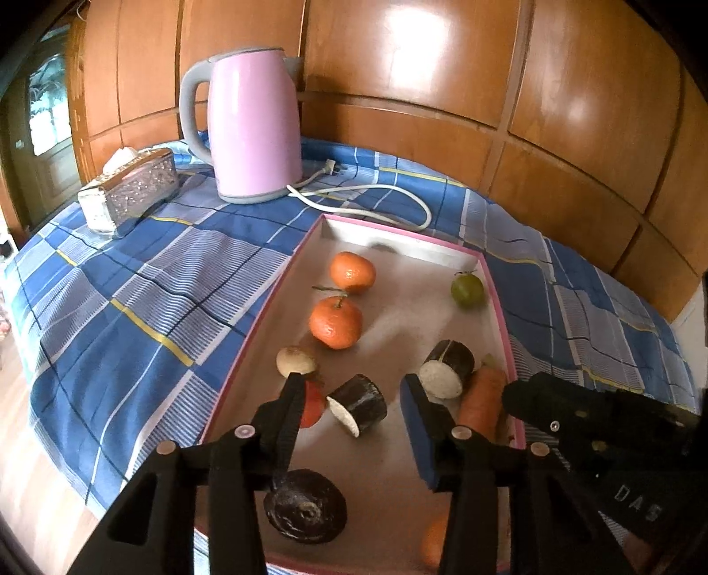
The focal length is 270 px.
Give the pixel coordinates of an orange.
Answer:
(434, 542)

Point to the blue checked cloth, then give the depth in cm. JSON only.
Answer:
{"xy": [146, 283], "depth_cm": 23.7}

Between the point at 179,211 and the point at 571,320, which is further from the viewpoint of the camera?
the point at 179,211

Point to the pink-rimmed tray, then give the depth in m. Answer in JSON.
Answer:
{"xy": [494, 305], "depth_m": 0.227}

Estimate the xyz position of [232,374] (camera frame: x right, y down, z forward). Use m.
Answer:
(-0.071, 0.040, 0.148)

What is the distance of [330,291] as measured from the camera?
248 millimetres

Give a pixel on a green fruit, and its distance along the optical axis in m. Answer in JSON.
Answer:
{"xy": [466, 290], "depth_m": 0.242}

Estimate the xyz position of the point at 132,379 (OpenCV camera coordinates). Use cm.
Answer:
(-17.5, 5.7, 16.0)

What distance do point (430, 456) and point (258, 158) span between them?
1.290 ft

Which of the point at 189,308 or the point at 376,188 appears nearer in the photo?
the point at 189,308

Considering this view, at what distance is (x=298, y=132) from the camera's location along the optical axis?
35.3cm

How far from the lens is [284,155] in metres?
0.346

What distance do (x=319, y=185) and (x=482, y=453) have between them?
0.443 meters

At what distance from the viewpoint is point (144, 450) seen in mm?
125

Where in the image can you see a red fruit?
(312, 405)

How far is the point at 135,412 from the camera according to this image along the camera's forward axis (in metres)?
0.143

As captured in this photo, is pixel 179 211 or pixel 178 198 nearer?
pixel 179 211

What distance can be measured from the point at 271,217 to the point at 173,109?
59.1 centimetres

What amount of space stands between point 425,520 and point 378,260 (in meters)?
0.244

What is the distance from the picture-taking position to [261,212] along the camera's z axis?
13.66 inches

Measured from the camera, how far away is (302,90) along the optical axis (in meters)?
0.401

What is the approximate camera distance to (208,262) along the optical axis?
0.263 metres
